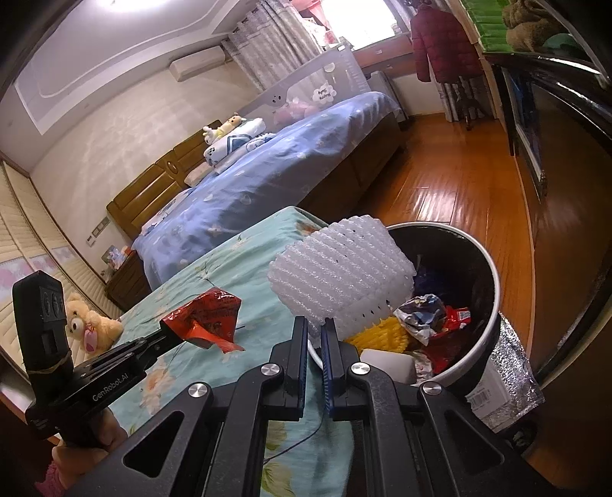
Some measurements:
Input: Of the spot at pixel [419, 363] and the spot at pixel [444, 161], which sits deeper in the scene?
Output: The spot at pixel [444, 161]
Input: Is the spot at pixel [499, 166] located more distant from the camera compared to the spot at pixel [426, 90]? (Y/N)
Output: N
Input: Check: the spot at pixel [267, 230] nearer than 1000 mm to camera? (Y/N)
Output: Y
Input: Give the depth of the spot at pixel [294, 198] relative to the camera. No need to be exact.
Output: 878 mm
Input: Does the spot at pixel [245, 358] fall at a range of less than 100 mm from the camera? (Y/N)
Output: N
